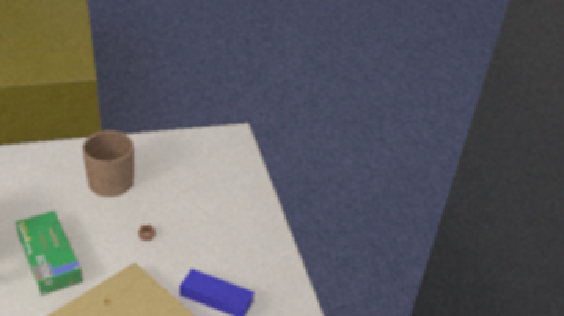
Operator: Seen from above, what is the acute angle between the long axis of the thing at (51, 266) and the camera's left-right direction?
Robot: 60 degrees.
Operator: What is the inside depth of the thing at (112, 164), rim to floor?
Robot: 4.8 cm.
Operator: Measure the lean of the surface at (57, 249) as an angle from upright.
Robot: 90 degrees.
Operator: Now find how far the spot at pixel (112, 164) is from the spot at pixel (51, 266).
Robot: 13.2 cm.
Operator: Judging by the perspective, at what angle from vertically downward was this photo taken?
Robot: 52 degrees.
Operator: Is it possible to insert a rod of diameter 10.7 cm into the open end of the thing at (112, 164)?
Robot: No.
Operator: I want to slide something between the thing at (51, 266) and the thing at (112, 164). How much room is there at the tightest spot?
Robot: 5.8 cm.
